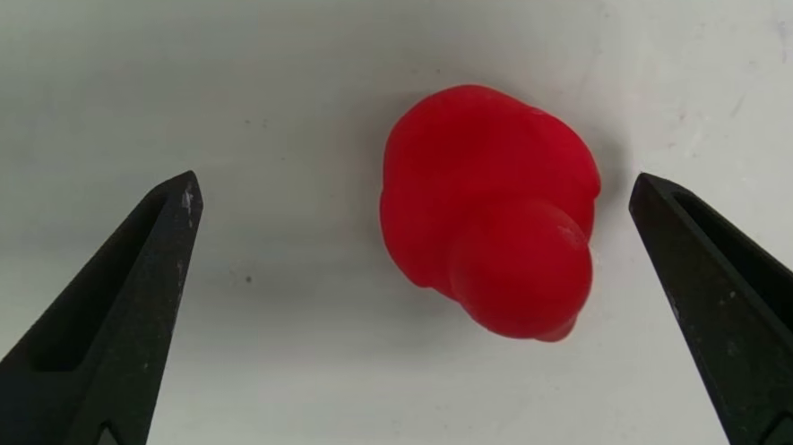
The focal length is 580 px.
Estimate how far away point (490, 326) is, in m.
0.106
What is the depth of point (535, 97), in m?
0.130
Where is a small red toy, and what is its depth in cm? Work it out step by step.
Position in the image: (490, 192)
Opposite edges: (478, 321), (500, 92)
Size in pixels = sqrt((500 - 478)**2 + (321 - 92)**2) = 230 px
True size ~ 4.4 cm
Depth = focal length * true size / size in pixels = 580 * 4.4 / 230 = 11.1 cm
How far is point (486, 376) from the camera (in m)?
0.150
